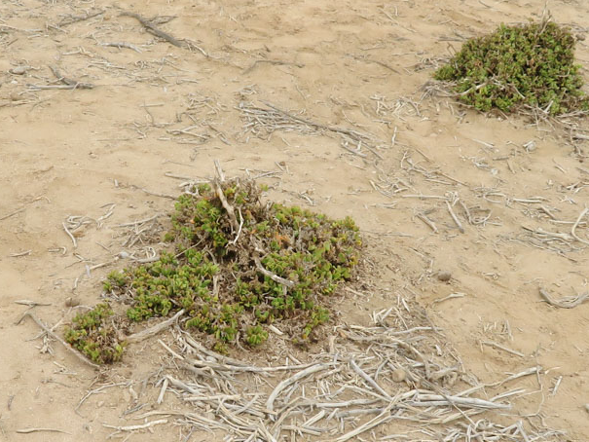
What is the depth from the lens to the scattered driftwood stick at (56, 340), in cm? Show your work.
Edge pixels: (25, 312), (93, 367)
Actual span across the view: about 28.0 cm
Span in pixels = sqrt((93 - 25)^2 + (367 - 312)^2) = 87 px
Focal length: about 820 px
Distance from the camera = focal length * actual span / span in pixels = 820 * 28.0 / 87 = 263.9 cm
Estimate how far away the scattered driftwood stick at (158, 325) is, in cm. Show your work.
Edge pixels: (124, 343), (185, 313)
Actual span across the view: about 21.8 cm
Span in pixels = sqrt((185 - 124)^2 + (343 - 313)^2) = 68 px
Distance from the camera = focal length * actual span / span in pixels = 820 * 21.8 / 68 = 262.9 cm
